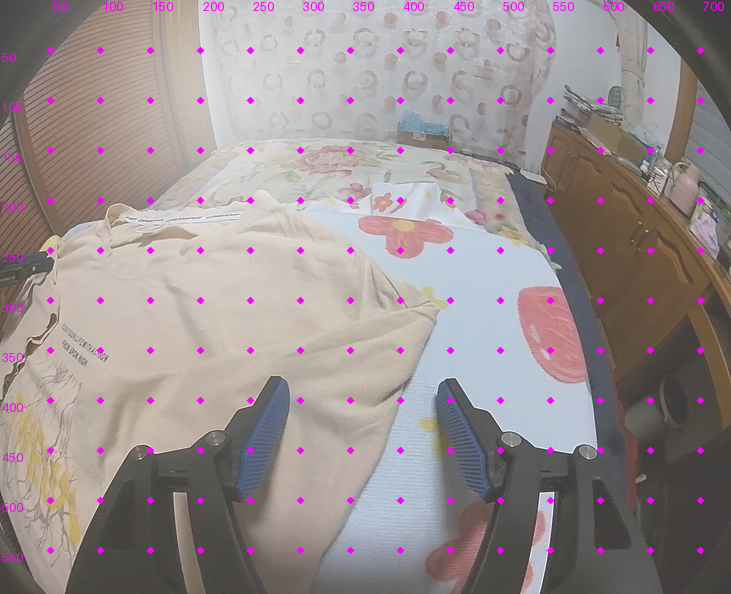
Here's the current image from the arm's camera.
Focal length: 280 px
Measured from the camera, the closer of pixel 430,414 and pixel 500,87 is pixel 430,414.
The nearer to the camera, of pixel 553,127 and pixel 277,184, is pixel 277,184.
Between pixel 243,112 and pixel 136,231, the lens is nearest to pixel 136,231.
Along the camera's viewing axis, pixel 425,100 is 138.2 centimetres out.
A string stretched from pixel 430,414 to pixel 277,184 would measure 88.9 centimetres.
